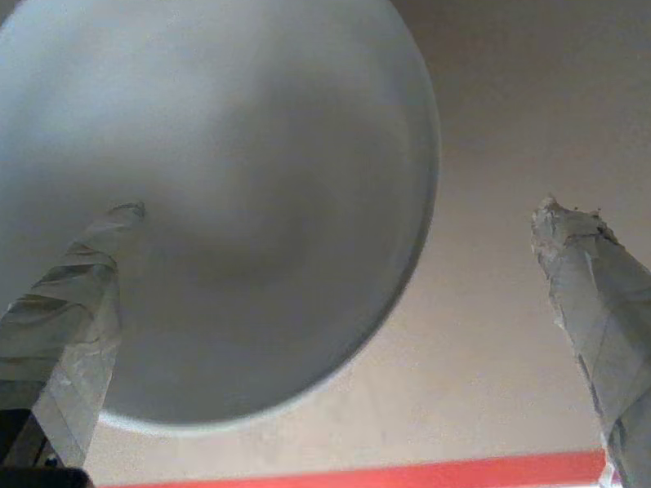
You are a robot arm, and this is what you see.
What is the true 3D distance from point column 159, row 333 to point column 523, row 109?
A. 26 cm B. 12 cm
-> B. 12 cm
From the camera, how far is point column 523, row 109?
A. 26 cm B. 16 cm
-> B. 16 cm
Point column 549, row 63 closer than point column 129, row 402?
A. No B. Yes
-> A. No
